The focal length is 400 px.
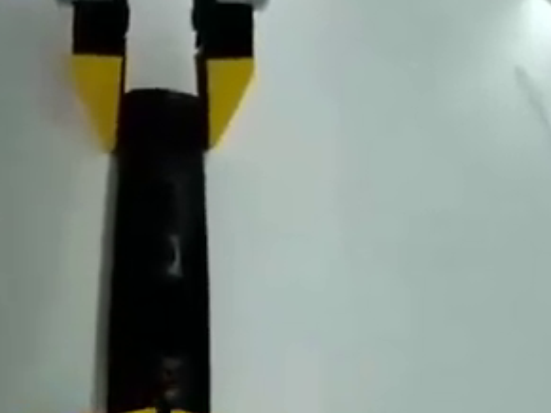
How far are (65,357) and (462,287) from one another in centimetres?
20.8

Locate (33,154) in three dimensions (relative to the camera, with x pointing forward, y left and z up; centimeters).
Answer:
(16.0, 11.1, 2.5)

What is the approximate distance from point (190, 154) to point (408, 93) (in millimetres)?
177

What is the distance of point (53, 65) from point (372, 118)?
19.1 centimetres

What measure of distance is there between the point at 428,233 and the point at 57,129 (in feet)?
0.676

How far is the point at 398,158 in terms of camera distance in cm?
23.7

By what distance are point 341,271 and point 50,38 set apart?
20.7 cm

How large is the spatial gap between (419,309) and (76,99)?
0.207 metres

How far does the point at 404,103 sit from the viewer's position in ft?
0.867

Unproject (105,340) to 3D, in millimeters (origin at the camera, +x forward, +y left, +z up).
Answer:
(139, 64, -53)

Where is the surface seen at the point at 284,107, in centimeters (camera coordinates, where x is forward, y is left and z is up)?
(22.3, -0.7, 5.6)

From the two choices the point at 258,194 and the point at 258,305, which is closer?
the point at 258,305

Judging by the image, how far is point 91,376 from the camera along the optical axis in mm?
130

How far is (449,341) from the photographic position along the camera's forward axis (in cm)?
19.5

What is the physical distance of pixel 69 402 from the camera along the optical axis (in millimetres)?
123

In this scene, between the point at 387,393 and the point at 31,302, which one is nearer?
the point at 31,302

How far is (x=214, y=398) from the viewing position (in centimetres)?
14.4

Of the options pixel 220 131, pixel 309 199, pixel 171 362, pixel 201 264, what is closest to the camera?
pixel 171 362

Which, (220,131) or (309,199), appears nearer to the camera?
(220,131)

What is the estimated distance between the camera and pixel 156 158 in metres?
0.164

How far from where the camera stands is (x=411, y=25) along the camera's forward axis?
32.8cm

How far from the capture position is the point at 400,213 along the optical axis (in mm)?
218

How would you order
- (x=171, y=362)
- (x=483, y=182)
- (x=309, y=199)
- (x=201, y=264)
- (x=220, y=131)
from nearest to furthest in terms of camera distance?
(x=171, y=362)
(x=201, y=264)
(x=220, y=131)
(x=309, y=199)
(x=483, y=182)
